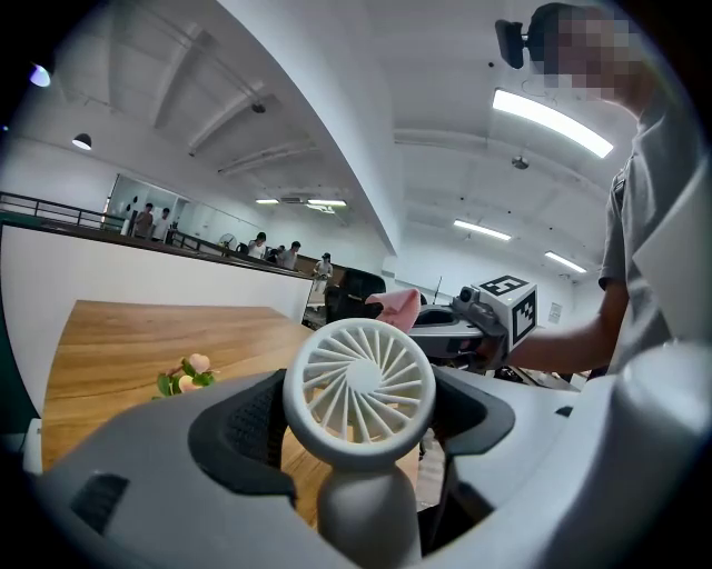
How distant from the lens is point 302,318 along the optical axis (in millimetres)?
1478

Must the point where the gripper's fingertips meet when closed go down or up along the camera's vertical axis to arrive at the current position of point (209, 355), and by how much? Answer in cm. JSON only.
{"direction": "down", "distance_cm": 14.3}

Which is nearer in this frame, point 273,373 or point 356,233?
point 273,373

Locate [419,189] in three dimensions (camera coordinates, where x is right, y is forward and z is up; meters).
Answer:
(1.408, 3.195, 2.134)

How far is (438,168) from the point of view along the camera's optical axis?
2.449 m

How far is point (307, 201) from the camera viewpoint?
4.377 metres

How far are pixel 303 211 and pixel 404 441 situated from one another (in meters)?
6.340

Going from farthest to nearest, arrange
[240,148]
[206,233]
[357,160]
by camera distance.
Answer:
[206,233]
[240,148]
[357,160]

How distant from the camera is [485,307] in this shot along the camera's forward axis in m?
0.183

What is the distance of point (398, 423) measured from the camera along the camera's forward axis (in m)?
0.072

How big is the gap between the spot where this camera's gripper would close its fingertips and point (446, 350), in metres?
0.105

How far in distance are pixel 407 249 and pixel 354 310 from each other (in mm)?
3954

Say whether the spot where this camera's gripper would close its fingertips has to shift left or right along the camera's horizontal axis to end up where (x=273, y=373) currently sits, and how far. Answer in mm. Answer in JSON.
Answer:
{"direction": "left", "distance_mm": 56}

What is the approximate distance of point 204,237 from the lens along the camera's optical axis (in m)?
4.378

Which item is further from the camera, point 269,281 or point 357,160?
point 357,160

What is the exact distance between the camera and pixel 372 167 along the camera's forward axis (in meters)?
1.878

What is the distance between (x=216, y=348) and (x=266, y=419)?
1.789ft

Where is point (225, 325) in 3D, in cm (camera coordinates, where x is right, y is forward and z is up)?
(-54.1, 59.7, -15.5)

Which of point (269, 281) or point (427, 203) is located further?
point (427, 203)

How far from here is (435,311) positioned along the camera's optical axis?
21.7cm

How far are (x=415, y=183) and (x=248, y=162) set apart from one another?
14.611ft

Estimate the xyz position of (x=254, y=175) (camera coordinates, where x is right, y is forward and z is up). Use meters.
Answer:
(-3.157, 4.256, 3.575)

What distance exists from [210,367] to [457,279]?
4907mm

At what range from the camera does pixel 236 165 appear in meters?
3.706

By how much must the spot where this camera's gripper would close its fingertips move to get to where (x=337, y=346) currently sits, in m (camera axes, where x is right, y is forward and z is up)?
(-0.018, -0.011, 0.018)

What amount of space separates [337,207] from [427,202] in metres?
2.460

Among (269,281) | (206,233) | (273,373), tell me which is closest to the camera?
(273,373)
